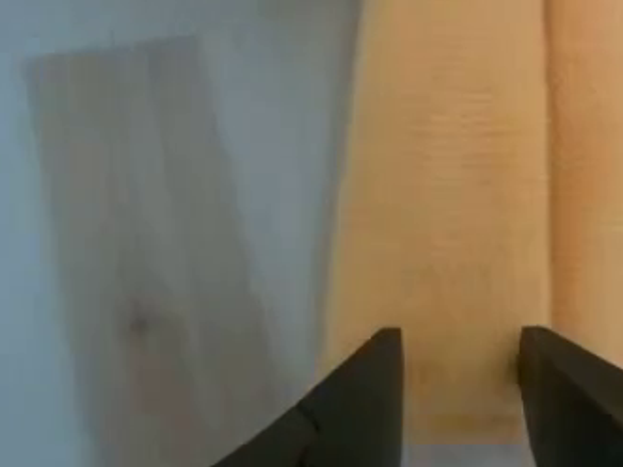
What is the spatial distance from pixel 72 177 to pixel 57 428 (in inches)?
2.03

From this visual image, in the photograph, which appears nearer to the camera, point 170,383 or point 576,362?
point 576,362

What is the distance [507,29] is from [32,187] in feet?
0.34

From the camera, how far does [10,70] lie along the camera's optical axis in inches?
5.47

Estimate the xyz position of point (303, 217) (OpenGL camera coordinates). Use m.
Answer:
(-0.001, 0.003, -0.134)

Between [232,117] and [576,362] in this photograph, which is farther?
[232,117]

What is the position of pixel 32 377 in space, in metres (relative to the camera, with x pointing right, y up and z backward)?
(-0.056, -0.029, -0.133)

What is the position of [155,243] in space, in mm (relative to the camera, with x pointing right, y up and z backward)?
(-32, -2, -135)

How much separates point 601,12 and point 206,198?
0.10m

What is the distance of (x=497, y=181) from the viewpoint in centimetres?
12.3

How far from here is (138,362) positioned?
0.434 feet

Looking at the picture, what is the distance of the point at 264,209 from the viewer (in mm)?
134

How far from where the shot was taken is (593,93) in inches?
4.90

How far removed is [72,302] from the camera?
13.4 centimetres

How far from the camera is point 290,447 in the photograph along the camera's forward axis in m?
0.06

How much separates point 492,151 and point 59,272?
3.66 inches

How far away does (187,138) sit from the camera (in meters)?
0.14

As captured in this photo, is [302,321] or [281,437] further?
[302,321]

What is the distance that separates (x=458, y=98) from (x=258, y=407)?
77mm

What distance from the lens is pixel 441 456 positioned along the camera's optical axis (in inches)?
4.89

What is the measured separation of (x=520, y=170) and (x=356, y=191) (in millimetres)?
34
